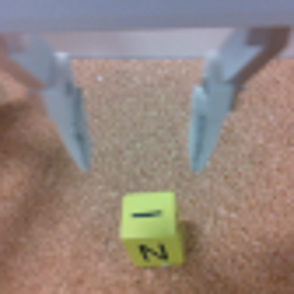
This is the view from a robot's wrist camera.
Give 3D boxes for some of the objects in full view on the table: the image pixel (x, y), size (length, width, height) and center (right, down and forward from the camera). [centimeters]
1. yellow cube: [148, 225]; [3.7, 3.3, 3.8]; [0.5, 5.5, 24.3] cm

